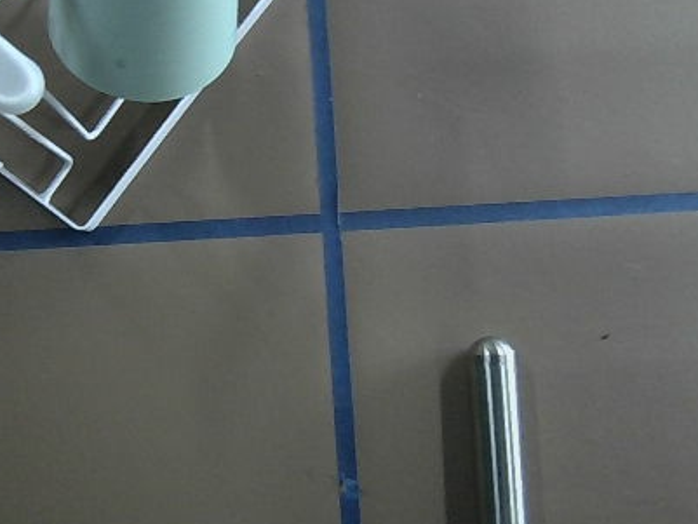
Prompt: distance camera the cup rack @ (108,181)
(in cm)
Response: 40.2 cm

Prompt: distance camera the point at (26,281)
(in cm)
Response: 39.8 cm

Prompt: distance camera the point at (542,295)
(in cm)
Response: 41.8 cm

